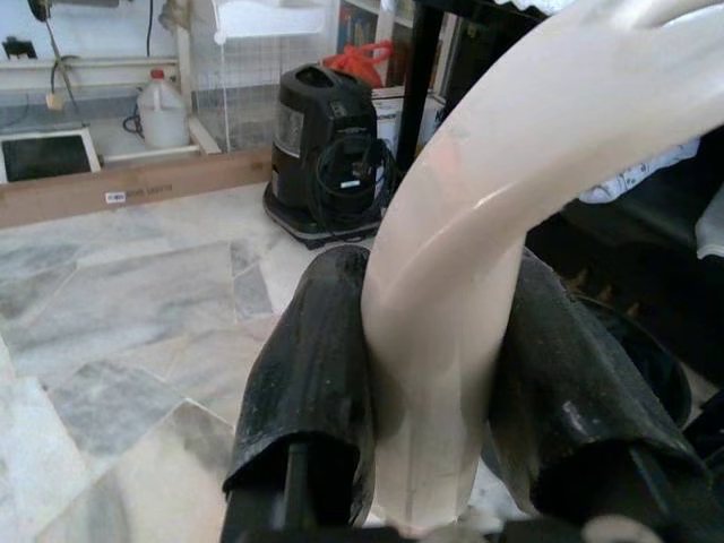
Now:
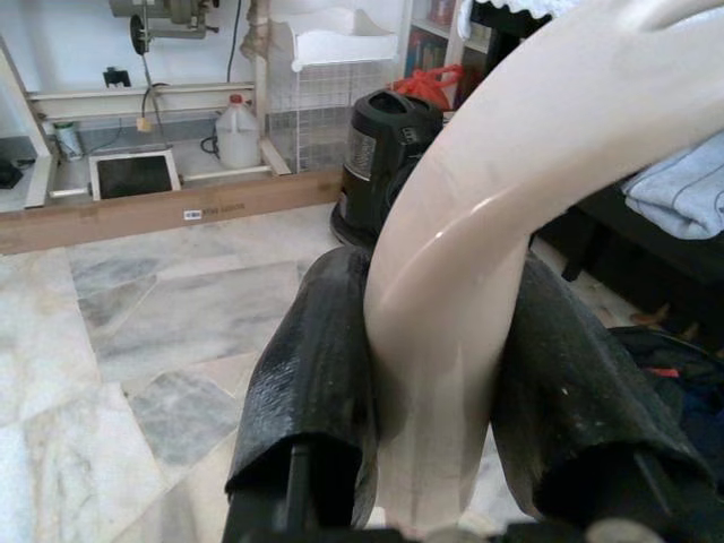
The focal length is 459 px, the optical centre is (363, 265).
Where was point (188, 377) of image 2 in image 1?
[114, 365]
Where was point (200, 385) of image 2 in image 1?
[128, 372]
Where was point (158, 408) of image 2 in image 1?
[82, 400]
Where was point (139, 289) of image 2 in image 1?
[57, 277]
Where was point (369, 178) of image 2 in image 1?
[298, 154]
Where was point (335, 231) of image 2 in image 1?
[268, 210]
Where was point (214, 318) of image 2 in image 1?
[142, 303]
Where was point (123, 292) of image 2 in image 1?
[39, 281]
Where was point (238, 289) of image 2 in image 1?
[167, 272]
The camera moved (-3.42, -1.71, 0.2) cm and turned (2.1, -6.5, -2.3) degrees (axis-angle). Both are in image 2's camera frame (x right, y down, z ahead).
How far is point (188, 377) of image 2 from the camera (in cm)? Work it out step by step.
Match in image 1: (114, 365)
Lens distortion: small
With the camera's turn undone = (114, 365) rotated by (-2.1, 6.5, 2.3) degrees = (172, 368)
Parallax in x = 172 - 188 = -16 px
Pixels from centre = 172 - 363 = -191 px
Depth = (focal length * move right - pixels from centre * move ahead) / parallax = (459 * (-3.42) - (-191) * 0.2) / (-16) = (-1569.78 - (-38.2)) / (-16) = -1531.58 / (-16) = 95.7 cm
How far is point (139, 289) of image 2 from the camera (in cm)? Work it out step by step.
Match in image 1: (57, 277)
Lens distortion: small
With the camera's turn undone = (57, 277) rotated by (-2.1, 6.5, 2.3) degrees = (126, 282)
Parallax in x = 126 - 139 = -13 px
Pixels from centre = 126 - 363 = -237 px
Depth = (focal length * move right - pixels from centre * move ahead) / parallax = (459 * (-3.42) - (-237) * 0.2) / (-13) = (-1569.78 - (-47.4)) / (-13) = -1522.38 / (-13) = 117.1 cm
